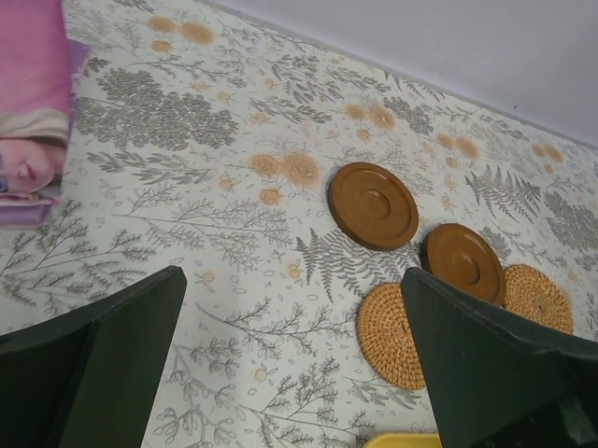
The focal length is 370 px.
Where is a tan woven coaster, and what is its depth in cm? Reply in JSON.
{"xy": [385, 336], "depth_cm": 33.1}
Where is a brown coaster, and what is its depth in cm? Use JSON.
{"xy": [370, 203], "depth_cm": 40.0}
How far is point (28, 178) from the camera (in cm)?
26.0
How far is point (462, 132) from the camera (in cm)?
55.3
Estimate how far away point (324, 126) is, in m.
0.444
